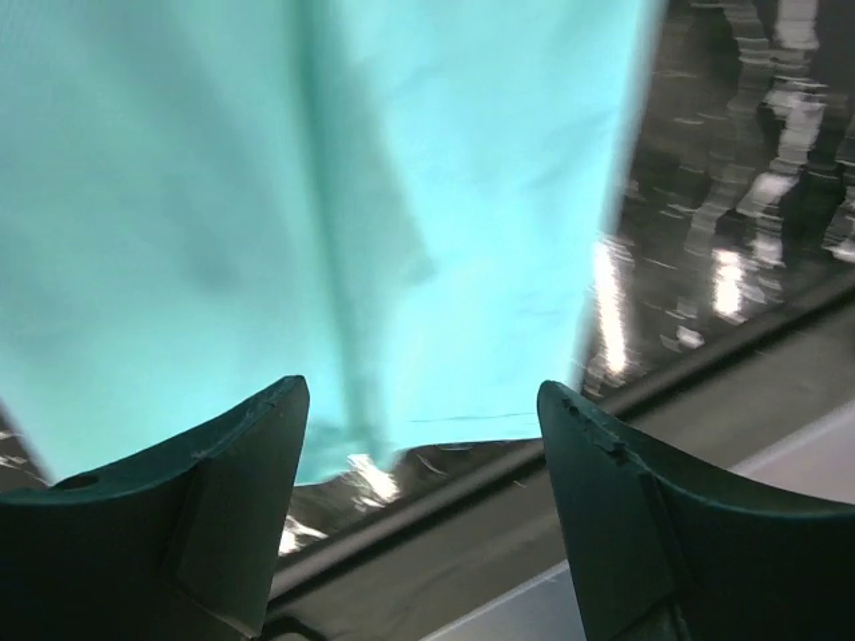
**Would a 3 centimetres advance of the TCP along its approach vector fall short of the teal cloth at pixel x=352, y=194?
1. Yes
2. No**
1

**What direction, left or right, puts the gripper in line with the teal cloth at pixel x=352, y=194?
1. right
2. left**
2

